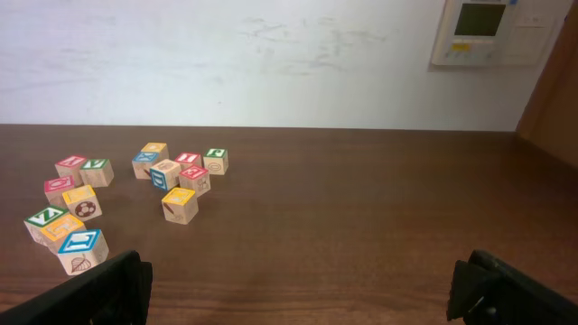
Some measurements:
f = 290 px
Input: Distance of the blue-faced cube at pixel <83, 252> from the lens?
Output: Around 277 mm.
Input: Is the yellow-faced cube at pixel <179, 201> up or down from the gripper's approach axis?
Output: Down.
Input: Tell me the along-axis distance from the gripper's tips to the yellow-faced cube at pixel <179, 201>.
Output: Around 224 mm.
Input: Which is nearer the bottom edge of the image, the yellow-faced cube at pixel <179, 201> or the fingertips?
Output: The fingertips.
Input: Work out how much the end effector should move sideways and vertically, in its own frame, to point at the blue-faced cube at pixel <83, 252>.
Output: Left 195 mm, then down 123 mm.
